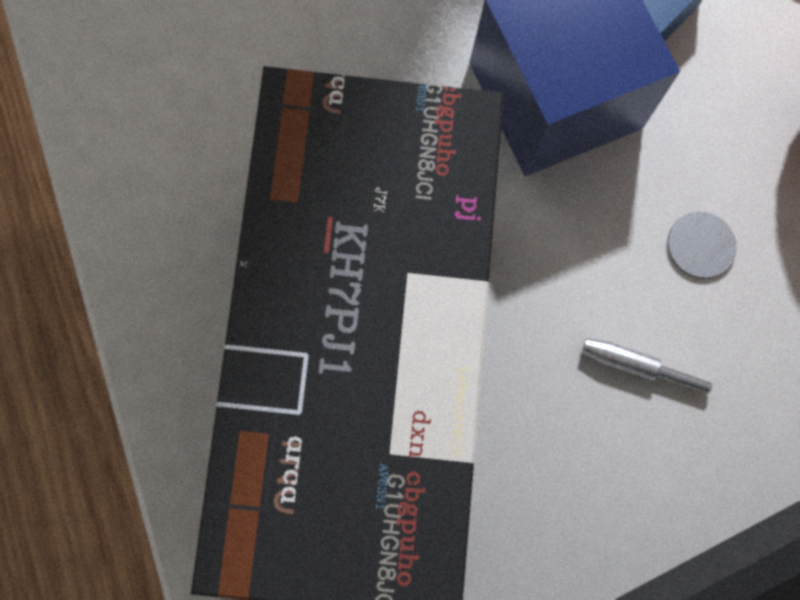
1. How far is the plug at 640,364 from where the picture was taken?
36.8 centimetres
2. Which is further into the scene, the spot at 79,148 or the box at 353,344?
the spot at 79,148
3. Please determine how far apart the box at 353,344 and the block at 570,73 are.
11.6 centimetres
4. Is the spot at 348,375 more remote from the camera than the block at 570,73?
no
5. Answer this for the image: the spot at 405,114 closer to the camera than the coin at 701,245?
yes
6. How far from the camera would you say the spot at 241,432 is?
28.6 centimetres
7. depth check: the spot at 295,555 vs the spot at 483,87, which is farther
the spot at 483,87
